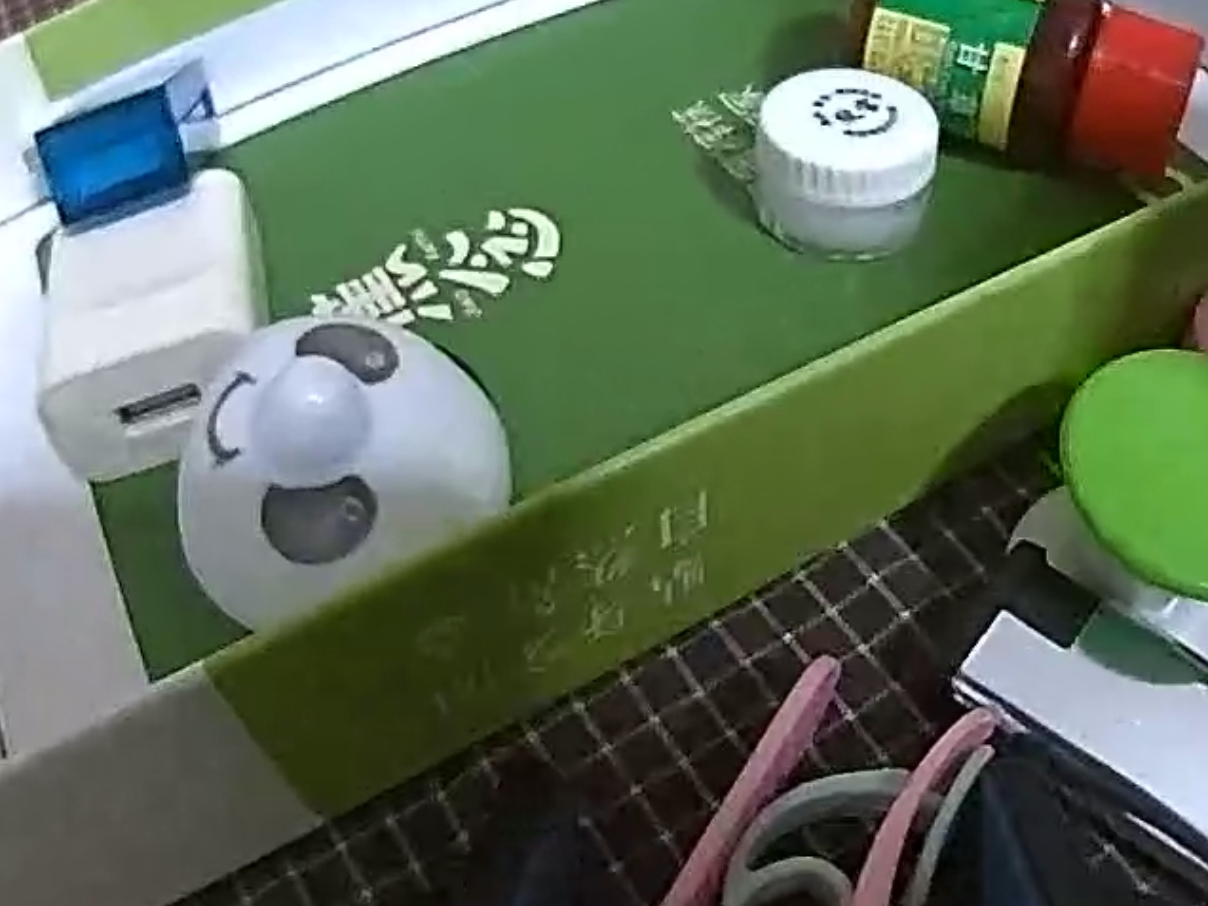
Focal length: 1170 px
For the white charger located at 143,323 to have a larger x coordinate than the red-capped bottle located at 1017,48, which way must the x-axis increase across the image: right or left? Left.
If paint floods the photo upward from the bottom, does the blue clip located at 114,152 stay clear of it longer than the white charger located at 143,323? Yes.
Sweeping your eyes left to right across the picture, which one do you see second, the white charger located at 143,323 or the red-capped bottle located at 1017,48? The red-capped bottle.
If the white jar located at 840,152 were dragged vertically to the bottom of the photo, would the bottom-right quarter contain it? Yes.
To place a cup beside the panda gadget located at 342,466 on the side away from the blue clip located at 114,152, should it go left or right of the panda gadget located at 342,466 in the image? Right.
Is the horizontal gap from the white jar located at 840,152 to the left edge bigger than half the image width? Yes.
